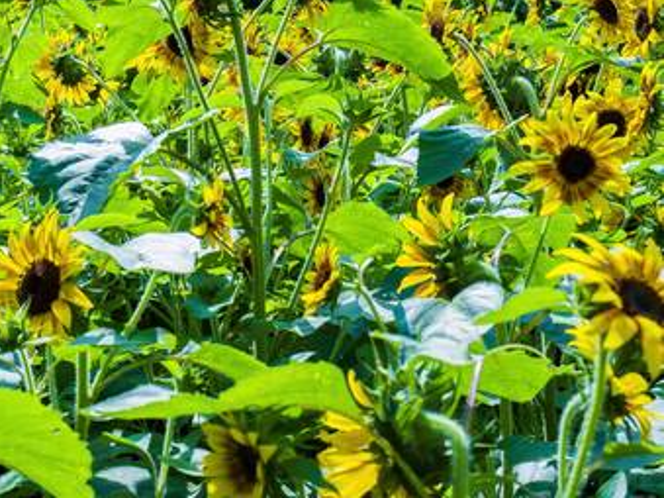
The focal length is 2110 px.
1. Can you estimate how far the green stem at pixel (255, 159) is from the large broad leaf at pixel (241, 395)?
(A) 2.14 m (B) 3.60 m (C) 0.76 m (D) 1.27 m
C
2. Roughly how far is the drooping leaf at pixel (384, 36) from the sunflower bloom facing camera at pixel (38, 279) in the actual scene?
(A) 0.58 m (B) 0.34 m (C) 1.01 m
A
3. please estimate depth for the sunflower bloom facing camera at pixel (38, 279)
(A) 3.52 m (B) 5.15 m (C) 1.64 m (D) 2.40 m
D
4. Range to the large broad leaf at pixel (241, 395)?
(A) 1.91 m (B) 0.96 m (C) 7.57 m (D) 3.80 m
A
